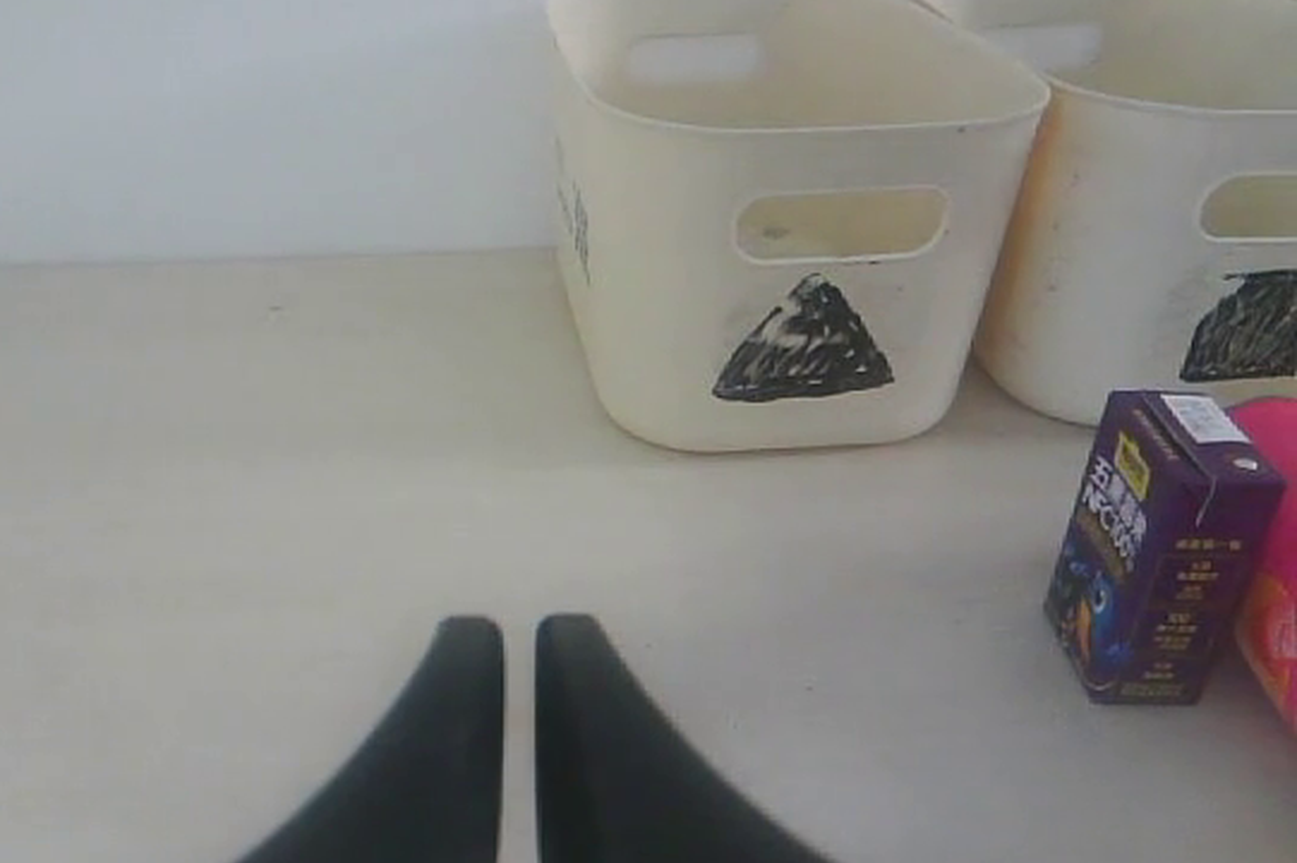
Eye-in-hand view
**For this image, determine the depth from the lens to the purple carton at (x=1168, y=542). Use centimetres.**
33.6

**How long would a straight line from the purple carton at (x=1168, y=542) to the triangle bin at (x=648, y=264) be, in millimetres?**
202

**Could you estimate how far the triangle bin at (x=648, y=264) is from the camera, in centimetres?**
45.4

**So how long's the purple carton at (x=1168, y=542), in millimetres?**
99

